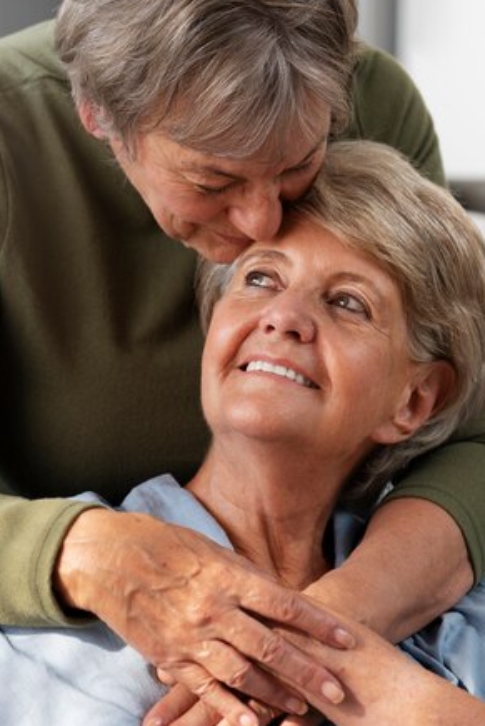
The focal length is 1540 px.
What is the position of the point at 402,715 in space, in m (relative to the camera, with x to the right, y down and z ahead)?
(0.15, 0.33, 1.47)

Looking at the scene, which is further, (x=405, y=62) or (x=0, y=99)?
(x=405, y=62)

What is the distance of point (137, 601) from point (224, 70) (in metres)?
0.50

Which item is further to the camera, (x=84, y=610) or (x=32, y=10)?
(x=32, y=10)

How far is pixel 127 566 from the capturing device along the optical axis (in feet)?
4.66

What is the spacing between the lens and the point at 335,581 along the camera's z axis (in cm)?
157

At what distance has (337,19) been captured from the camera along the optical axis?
4.89ft

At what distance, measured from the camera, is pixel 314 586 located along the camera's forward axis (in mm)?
1555

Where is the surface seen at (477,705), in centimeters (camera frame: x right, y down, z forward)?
(23, 33, 149)

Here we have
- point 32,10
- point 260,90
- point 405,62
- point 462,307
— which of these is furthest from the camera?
point 32,10

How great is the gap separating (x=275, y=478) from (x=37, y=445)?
33cm

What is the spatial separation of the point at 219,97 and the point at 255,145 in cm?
7

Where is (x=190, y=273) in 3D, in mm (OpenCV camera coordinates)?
(-62, -108, 1855)

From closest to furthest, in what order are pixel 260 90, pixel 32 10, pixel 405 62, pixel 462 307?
pixel 260 90 → pixel 462 307 → pixel 405 62 → pixel 32 10

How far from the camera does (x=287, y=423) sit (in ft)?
5.15

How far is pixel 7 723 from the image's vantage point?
150 cm

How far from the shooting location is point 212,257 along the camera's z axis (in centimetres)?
165

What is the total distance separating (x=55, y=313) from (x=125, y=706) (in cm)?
51

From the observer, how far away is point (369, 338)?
1.64 metres

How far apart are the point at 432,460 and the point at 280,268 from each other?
1.07 ft

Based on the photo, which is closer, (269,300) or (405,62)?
(269,300)

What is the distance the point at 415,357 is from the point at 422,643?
12.2 inches

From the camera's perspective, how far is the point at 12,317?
1752mm
